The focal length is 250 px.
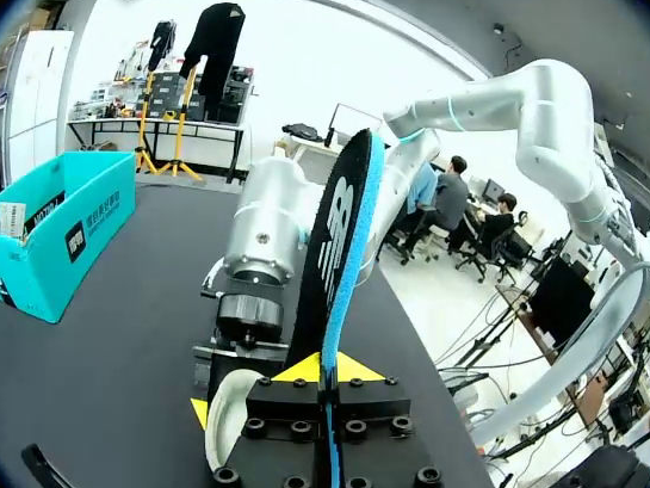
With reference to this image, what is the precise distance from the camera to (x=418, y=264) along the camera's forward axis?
2.61 meters

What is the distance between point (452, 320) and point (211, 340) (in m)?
2.14

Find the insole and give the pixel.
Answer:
(334, 265)

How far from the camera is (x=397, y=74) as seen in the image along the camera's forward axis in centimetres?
256.6

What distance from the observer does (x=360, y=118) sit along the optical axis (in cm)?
274.4

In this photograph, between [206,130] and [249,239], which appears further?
[206,130]

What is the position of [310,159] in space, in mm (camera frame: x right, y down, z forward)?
(-180, -1056, 3019)

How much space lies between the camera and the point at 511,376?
1.47 metres

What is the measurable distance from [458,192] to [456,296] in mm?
1122

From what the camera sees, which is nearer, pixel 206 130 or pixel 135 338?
pixel 135 338

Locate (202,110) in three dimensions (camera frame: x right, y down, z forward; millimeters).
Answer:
(-1224, -1349, 2050)

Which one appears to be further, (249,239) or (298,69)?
(298,69)

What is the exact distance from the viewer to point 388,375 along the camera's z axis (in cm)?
37.3

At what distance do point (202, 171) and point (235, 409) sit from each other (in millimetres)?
3158

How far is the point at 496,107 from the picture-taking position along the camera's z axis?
29.1cm

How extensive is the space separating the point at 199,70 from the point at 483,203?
436.9 centimetres

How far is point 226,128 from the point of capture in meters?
2.16

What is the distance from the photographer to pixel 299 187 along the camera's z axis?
37.1 cm
